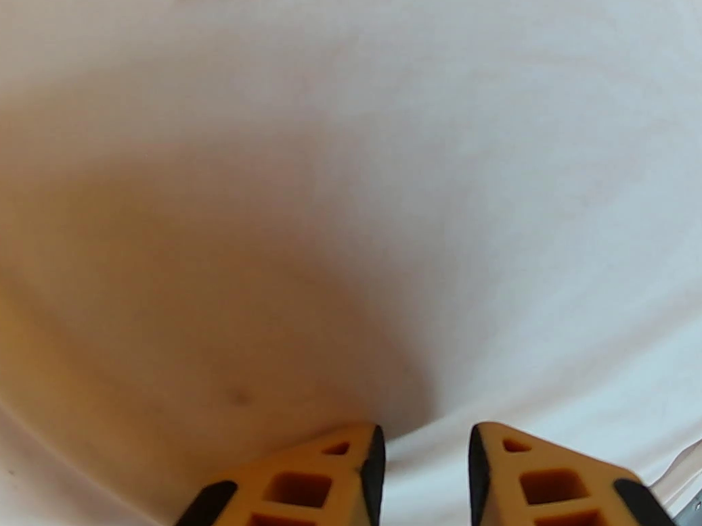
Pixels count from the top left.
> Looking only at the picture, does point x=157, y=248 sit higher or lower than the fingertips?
Higher.
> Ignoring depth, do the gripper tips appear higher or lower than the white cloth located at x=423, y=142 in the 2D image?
Lower.
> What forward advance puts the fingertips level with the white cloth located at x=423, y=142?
Roughly 0.6 inches.
